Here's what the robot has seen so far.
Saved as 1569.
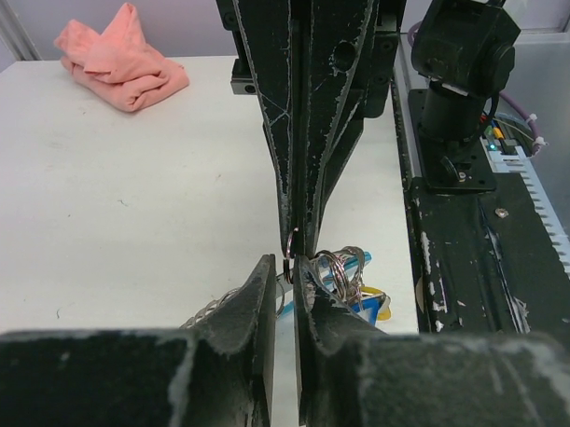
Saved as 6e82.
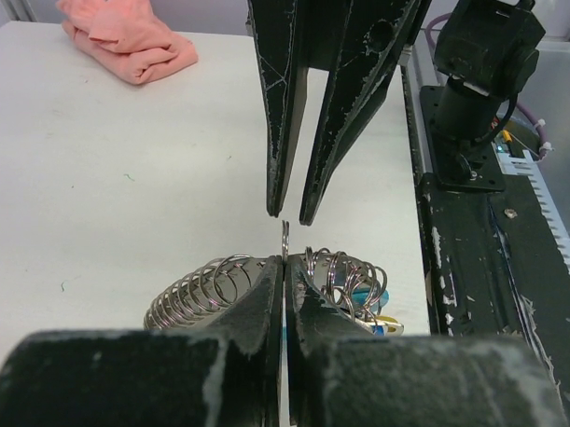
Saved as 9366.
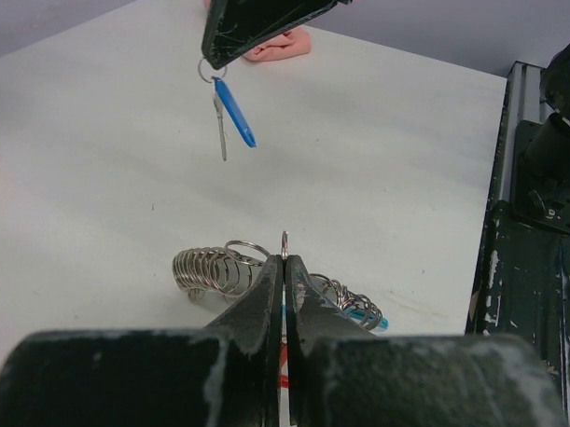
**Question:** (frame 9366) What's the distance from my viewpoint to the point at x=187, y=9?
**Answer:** approximately 0.703 meters

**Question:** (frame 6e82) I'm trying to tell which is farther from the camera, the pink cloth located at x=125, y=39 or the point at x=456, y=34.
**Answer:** the pink cloth located at x=125, y=39

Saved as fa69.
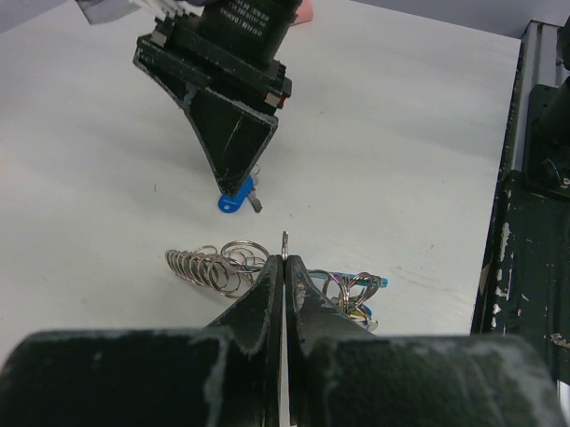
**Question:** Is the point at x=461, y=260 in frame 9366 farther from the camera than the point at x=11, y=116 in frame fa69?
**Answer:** no

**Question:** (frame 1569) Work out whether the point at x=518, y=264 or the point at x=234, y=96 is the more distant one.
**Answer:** the point at x=234, y=96

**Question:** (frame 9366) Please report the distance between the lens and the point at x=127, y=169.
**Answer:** approximately 0.399 meters

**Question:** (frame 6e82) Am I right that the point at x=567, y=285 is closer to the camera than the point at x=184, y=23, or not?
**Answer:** yes

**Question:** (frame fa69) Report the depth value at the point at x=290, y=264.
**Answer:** approximately 0.128 meters

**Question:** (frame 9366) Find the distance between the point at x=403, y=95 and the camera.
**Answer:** approximately 0.533 meters

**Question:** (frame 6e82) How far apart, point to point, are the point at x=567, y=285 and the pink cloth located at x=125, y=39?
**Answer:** approximately 0.596 meters

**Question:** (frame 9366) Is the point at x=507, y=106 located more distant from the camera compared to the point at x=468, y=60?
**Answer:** no

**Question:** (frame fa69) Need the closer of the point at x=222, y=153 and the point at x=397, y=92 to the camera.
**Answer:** the point at x=222, y=153

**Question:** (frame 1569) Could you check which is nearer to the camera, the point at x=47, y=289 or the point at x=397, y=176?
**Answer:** the point at x=47, y=289

